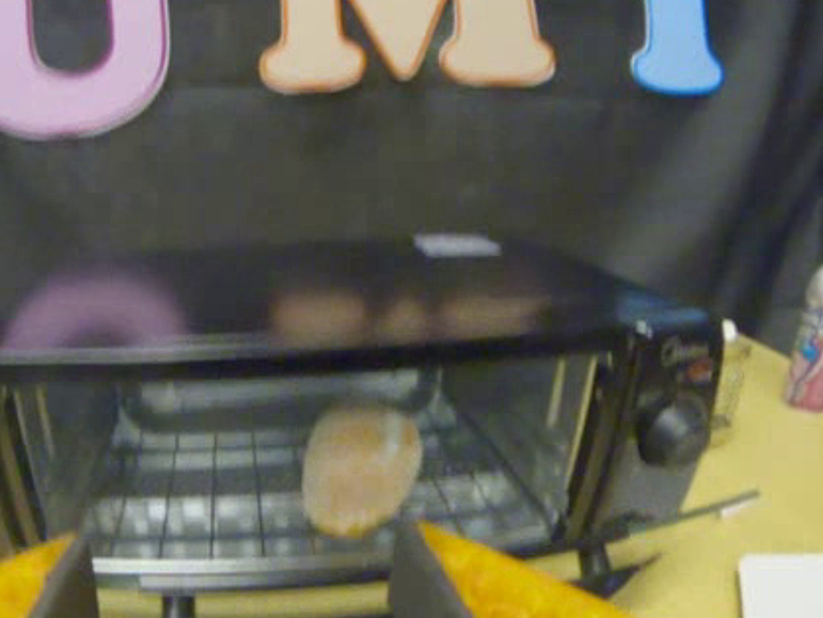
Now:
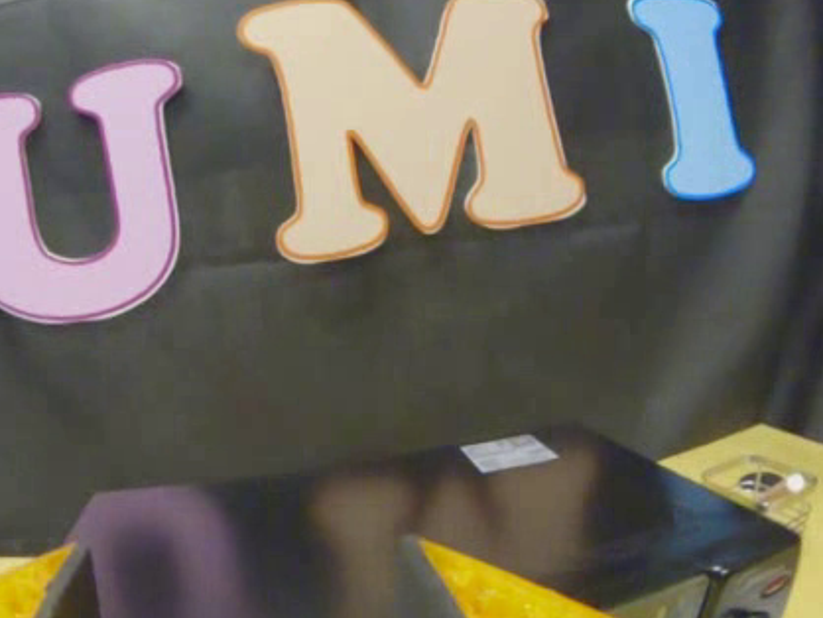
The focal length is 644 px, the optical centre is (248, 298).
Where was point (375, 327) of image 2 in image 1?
[341, 159]
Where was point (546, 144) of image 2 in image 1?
[522, 15]
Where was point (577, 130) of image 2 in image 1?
[554, 10]
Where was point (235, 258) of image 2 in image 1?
[218, 82]
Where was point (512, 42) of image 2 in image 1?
out of view
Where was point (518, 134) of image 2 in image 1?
[497, 3]
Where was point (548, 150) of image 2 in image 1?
[523, 20]
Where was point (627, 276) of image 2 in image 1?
[585, 146]
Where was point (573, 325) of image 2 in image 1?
[530, 183]
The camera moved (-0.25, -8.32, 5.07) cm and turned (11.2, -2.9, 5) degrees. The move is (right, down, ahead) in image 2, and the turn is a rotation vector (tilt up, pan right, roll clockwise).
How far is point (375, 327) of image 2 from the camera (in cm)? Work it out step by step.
In image 1: (341, 159)
Lens distortion: too large to triangulate
Estimated depth: about 66.0 cm
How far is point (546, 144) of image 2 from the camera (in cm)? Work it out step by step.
In image 1: (522, 15)
Lens distortion: too large to triangulate
Estimated depth: about 63.5 cm
